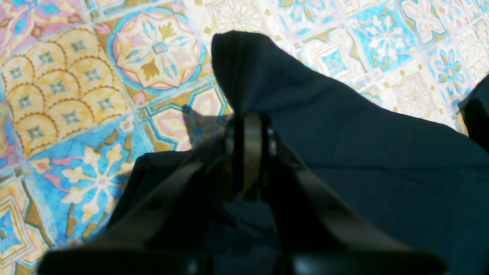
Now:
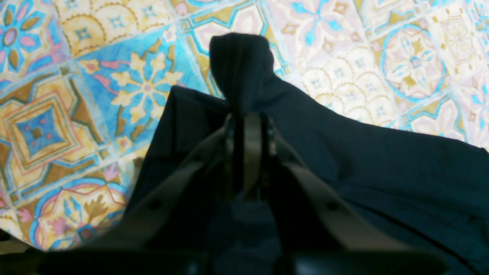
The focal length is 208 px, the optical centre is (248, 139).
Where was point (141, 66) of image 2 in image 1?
[96, 159]
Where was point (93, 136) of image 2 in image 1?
[44, 239]
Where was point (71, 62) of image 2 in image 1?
[23, 163]
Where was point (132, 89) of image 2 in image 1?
[85, 185]
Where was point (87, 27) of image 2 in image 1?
[40, 125]
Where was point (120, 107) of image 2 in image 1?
[72, 204]
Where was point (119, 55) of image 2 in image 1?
[72, 151]
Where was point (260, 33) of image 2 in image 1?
[219, 114]
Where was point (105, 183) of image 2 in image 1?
out of view
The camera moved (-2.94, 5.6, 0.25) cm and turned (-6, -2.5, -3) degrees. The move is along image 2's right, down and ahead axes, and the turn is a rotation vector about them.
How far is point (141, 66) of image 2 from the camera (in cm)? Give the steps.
In image 1: (96, 159)
Lens distortion: small
Corrected for the turn = (96, 159) rotated by (6, 2.5, 3) degrees = (110, 129)
Shift in y = 129 - 66 = 63 px
Pixels from centre = 129 - 139 = -10 px
Depth = (focal length * move down - pixels from centre * move ahead) / shift = (208 * 5.6 - (-10) * 0.25) / 63 = (1164.8 - (-2.5)) / 63 = 1167.3 / 63 = 18.5 cm
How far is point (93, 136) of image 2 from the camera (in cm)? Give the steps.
In image 1: (44, 239)
Lens distortion: small
Corrected for the turn = (44, 239) rotated by (6, 2.5, 3) degrees = (65, 201)
Shift in y = 201 - 136 = 65 px
Pixels from centre = 201 - 139 = 62 px
Depth = (focal length * move down - pixels from centre * move ahead) / shift = (208 * 5.6 - 62 * 0.25) / 65 = (1164.8 - 15.5) / 65 = 1149.3 / 65 = 17.7 cm
